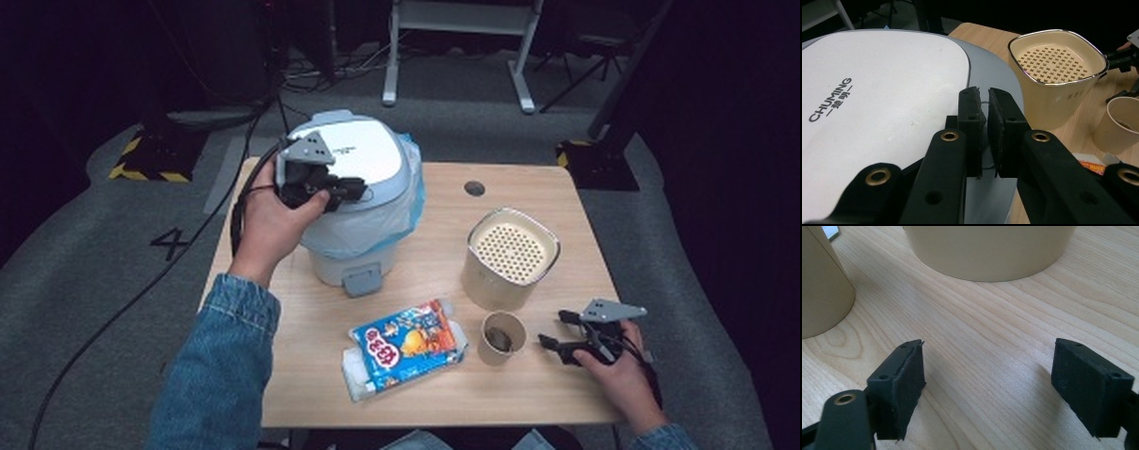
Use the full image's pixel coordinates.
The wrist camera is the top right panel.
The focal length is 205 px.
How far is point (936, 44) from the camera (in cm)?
15.9
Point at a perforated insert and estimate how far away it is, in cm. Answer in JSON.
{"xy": [1055, 69], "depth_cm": 35.6}
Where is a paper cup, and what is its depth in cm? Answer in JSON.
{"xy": [1130, 123], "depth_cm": 35.1}
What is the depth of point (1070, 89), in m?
0.308
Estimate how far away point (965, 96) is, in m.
0.099
